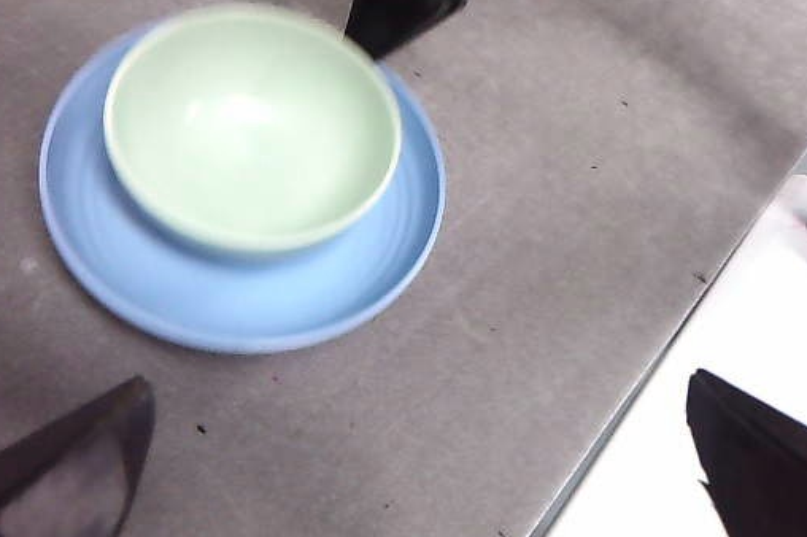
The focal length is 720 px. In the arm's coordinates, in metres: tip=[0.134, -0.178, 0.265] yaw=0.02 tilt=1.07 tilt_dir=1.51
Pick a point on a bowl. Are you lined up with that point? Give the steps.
Bowl: pixel (251, 126)
Going straight down, the gripper lands: below the picture
Gap right in the picture ≈ -0.079 m
Gap up in the picture ≈ 0.276 m
Picture right, in the arm's axes = (cos(yaw), sin(yaw)) = (cos(0.02), sin(0.02)) = (1.000, 0.020)
Picture up, in the arm's axes = (-sin(yaw), cos(yaw)) = (-0.020, 1.000)
Move = gap right * picture right + gap up * picture up = -0.079 * (1.000, 0.020) + 0.276 * (-0.020, 1.000) = (-0.085, 0.274) m
New position = tip + move = (0.134, -0.178) + (-0.085, 0.274) = (0.049, 0.096) m
Distance to move = sqrt((-0.085)^2 + 0.274^2) = 0.287 m
Lined up (within 0.02 m)? 0.287 >= 0.02, so no
